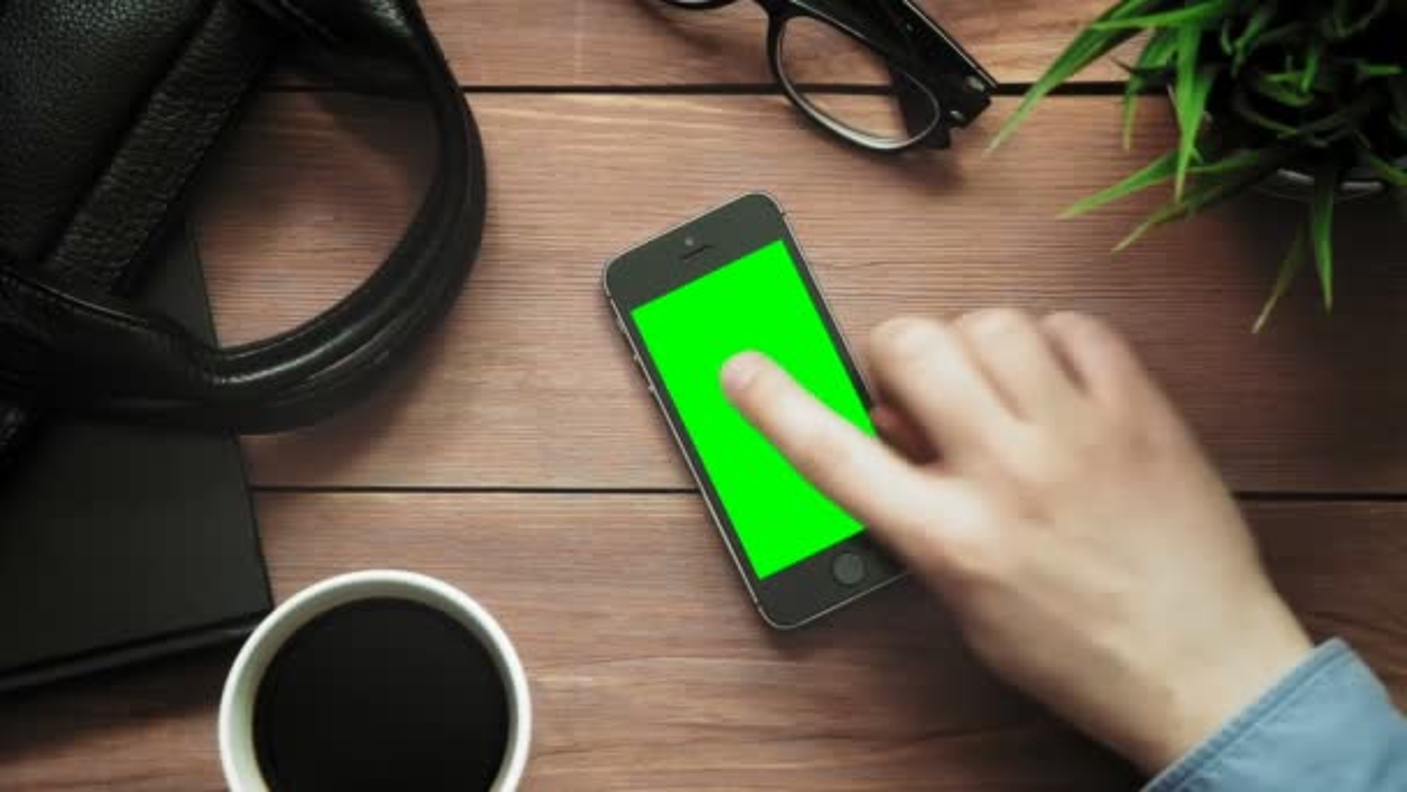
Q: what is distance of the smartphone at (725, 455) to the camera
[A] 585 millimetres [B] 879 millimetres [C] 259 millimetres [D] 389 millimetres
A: A
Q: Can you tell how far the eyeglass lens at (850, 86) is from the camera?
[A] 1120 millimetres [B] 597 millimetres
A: B
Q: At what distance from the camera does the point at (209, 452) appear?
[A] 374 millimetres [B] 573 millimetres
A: B
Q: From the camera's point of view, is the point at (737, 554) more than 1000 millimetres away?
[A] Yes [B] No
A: B
